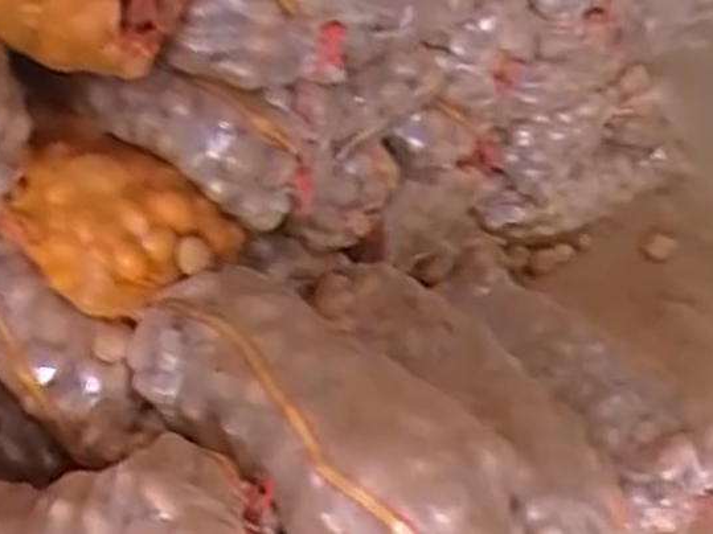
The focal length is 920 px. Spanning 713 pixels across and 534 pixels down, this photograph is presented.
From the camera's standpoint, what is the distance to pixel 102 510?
1195 millimetres

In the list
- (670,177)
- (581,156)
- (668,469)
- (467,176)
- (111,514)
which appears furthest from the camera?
(670,177)

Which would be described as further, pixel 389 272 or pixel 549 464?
pixel 389 272

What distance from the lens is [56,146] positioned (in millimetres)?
1472

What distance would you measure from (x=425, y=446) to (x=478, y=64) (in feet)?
2.79

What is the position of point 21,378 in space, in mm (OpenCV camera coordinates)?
(-547, 183, 1508)

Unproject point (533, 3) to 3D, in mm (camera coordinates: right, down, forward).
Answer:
(368, -547, 1914)

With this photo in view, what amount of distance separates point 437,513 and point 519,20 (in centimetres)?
110.2

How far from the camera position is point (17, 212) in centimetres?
147.2

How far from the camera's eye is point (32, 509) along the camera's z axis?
4.156ft

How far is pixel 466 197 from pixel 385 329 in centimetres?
61.2

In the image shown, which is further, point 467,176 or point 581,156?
point 581,156

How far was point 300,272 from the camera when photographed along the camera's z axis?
5.721 ft

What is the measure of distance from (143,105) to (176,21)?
0.16 meters

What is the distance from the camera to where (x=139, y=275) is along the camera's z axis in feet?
4.59

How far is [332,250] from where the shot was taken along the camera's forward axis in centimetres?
176.2

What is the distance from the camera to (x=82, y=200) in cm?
143.1

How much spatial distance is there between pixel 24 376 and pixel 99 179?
35.3cm

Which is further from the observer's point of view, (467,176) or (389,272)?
(467,176)

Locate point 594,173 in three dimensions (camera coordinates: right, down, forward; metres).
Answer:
(0.604, -0.236, 2.341)

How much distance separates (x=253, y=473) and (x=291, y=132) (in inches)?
20.40

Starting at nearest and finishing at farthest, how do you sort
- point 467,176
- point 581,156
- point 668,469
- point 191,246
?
point 191,246 → point 668,469 → point 467,176 → point 581,156

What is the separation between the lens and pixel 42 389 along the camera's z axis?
4.917 feet
